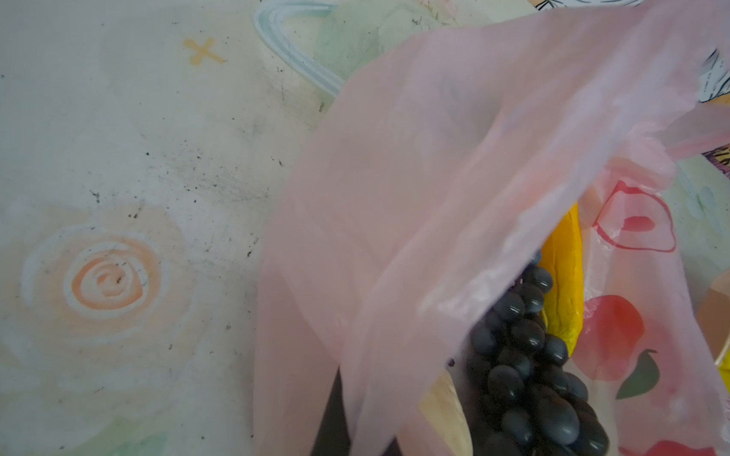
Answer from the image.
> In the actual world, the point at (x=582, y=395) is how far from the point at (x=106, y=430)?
~9.2 in
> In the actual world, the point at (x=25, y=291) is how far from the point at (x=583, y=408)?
~10.6 in
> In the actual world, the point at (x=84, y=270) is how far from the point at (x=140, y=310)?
~1.1 in
